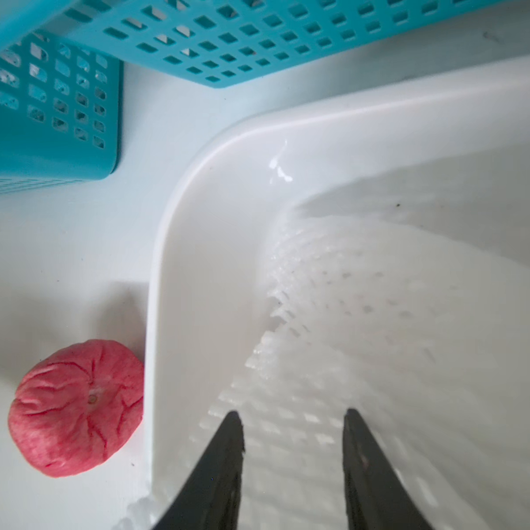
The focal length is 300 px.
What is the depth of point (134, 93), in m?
0.205
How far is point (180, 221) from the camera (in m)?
0.116
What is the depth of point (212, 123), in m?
0.174
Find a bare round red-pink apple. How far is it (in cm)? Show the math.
Location: (78, 405)
Endpoints: (49, 356), (111, 455)
Size in the image = √((111 - 49)² + (455 - 356)²) = 117 px
True size ≈ 6.8 cm
Distance = focal length × true size / size in the image = 300 × 6.8 / 117 = 17.4 cm
